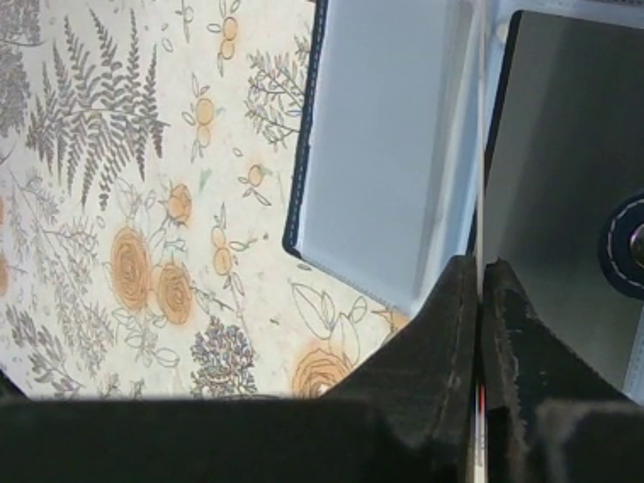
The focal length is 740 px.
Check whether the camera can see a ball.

no

